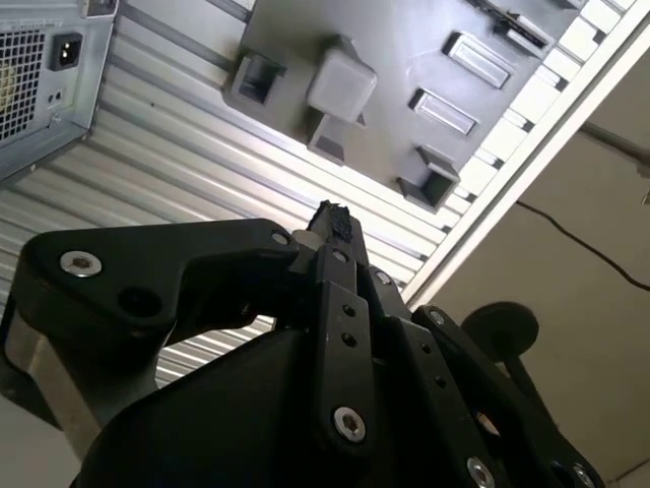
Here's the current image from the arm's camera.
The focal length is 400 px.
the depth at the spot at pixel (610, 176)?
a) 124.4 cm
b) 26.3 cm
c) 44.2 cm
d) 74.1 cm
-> a)
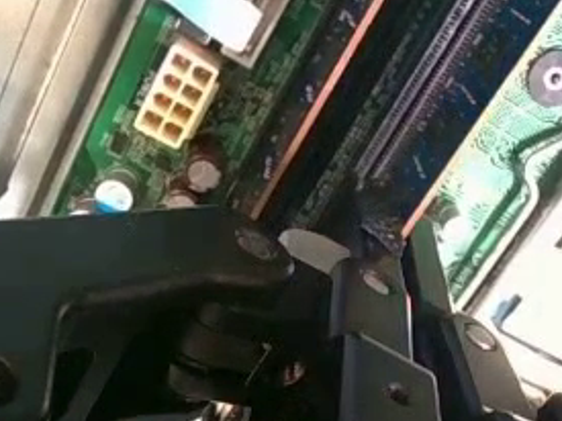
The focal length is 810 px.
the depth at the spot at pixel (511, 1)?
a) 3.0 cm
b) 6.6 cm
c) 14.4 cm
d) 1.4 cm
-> c)
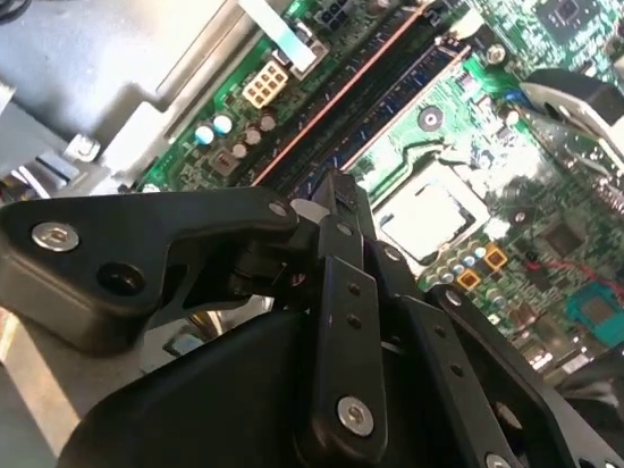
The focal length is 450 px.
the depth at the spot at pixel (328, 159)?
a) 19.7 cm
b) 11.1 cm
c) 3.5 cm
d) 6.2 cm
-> a)
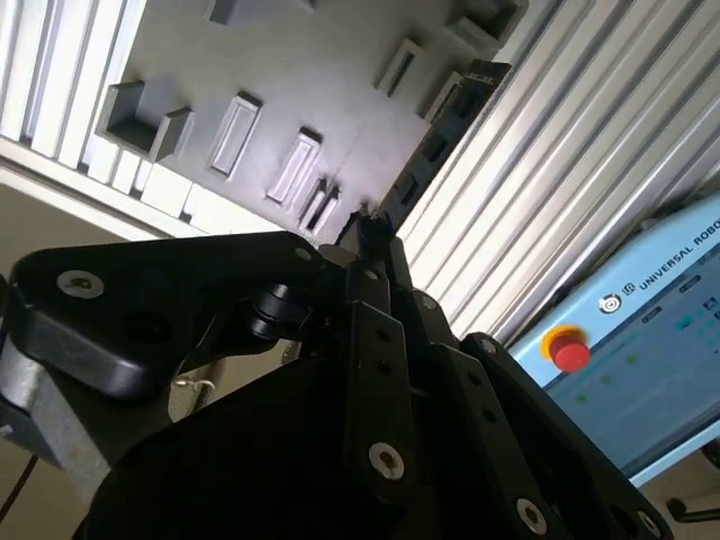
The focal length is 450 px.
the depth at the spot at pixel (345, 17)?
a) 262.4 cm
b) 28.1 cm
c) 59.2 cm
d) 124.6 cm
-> b)
